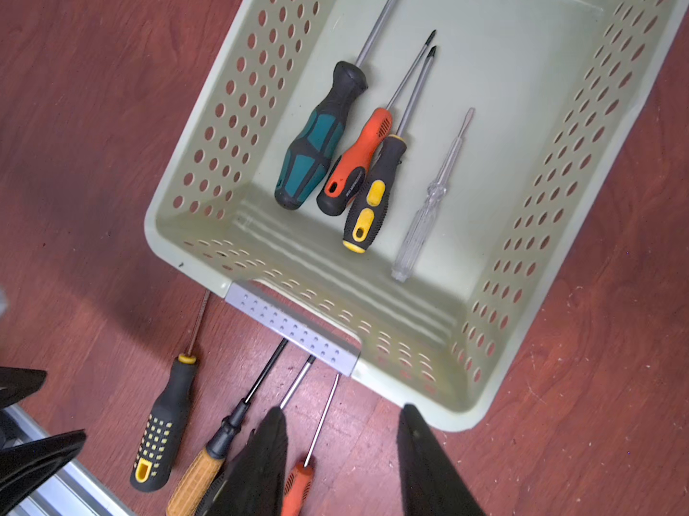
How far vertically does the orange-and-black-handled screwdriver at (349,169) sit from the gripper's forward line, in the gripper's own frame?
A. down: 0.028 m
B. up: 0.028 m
B
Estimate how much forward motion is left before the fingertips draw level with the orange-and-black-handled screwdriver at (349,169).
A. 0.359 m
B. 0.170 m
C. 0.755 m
B
